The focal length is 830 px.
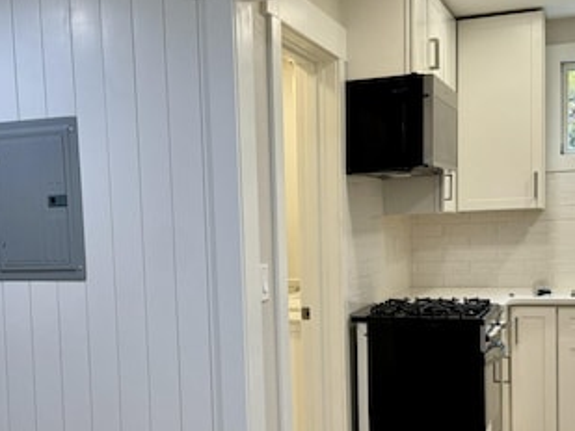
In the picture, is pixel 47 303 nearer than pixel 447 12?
Yes

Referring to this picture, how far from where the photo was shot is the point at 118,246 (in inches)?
103

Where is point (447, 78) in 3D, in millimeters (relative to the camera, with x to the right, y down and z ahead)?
(778, -663, 4215)

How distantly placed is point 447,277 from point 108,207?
2.69 metres

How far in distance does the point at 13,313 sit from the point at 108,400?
46 cm

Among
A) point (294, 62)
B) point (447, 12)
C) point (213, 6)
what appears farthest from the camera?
point (447, 12)

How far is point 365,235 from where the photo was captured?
13.0 ft

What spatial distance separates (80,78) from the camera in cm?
266

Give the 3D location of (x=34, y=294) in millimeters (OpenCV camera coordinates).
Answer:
(-852, 265, 2738)

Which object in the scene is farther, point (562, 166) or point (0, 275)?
point (562, 166)

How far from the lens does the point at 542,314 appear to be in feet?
13.8

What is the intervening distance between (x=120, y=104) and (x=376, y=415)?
1800 millimetres

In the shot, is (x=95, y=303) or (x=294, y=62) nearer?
(x=95, y=303)

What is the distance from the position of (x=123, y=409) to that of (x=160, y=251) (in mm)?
538

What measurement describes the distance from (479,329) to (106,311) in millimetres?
1560

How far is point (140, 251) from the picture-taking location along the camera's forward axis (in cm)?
260

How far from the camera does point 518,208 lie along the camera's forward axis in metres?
4.54

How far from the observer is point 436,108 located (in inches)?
148

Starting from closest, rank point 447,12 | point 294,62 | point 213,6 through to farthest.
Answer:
point 213,6, point 294,62, point 447,12

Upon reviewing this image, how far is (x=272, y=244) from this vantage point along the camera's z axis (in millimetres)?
2749

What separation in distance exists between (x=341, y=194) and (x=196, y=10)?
1.26 metres

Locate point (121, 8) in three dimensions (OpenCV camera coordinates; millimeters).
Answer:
(-515, -638, 2606)

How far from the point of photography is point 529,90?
175 inches
